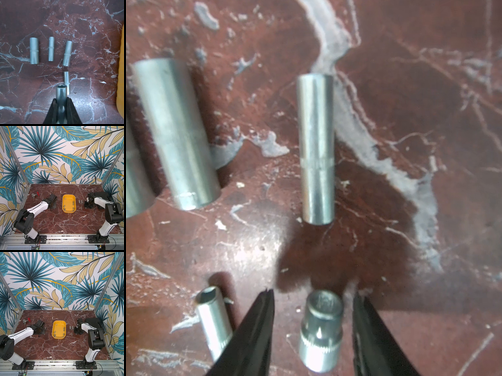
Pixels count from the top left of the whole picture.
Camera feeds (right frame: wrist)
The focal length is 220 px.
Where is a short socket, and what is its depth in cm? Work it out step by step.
Location: (320, 327)
Opposite edges: (300, 329), (342, 333)
Apparent size = sqrt((342 - 300)^2 + (333 - 329)^2) = 42 px
Physical size ≈ 1.8 cm
Distance = focal length * physical size / apparent size = 220 * 1.8 / 42 = 9.4 cm
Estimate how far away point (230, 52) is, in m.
0.08
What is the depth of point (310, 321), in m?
0.09
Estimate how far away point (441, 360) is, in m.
0.10
